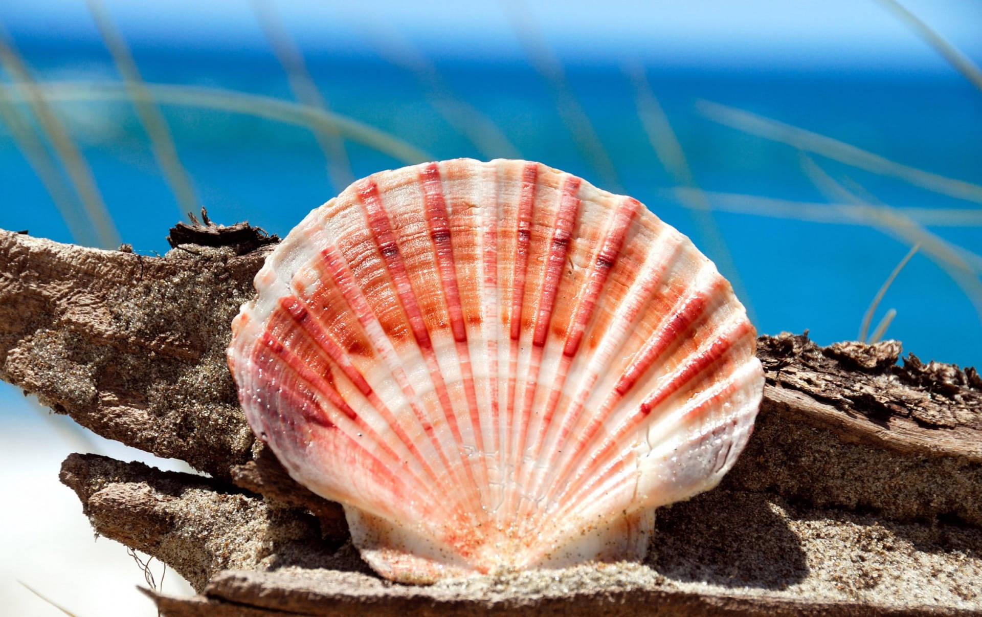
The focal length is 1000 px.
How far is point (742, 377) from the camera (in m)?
0.186
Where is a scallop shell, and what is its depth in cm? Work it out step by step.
Position in the image: (495, 368)
Opposite edges: (232, 340), (758, 399)
Apparent span = √((758 - 232)² + (399 - 340)²) = 529 px
Real span ≈ 9.8 cm
Distance from the camera = focal length · real span / apparent span = 1000 · 9.8 / 529 = 18.5 cm
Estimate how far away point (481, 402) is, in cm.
18.4
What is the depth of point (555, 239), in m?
0.194
